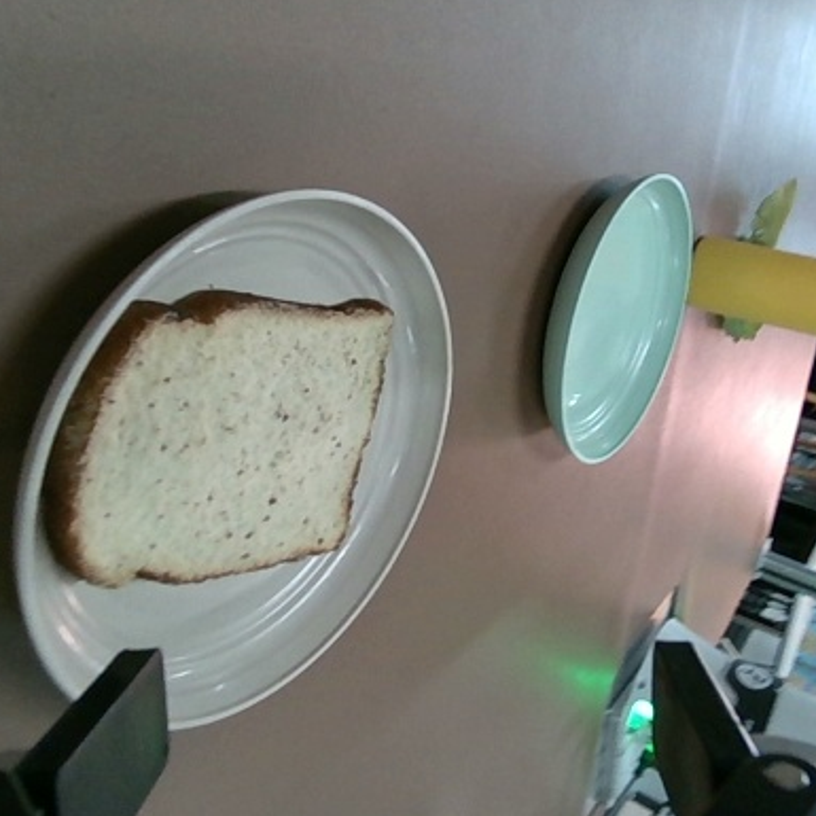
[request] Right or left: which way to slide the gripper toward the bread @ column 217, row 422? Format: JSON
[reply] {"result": "left"}
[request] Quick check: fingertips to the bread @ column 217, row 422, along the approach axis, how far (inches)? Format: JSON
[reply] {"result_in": 4.4}
